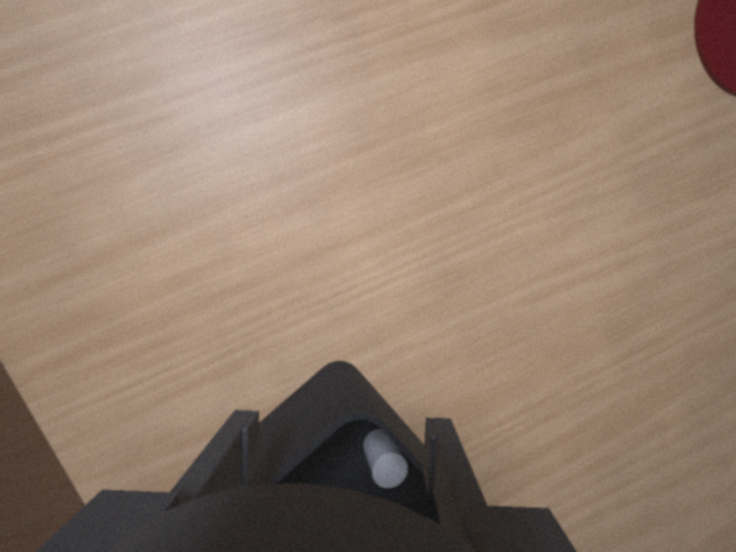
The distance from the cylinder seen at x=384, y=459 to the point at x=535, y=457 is 12.7 centimetres.
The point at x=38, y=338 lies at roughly 21.6 centimetres from the camera.
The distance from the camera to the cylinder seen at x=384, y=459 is 22.4 centimetres.
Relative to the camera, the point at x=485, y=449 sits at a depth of 27.3 centimetres.
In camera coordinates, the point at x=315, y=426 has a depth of 18.0 centimetres.
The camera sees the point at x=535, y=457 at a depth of 28.1 centimetres.
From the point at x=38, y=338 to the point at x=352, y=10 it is 26.0 centimetres.
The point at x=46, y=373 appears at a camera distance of 21.8 centimetres.
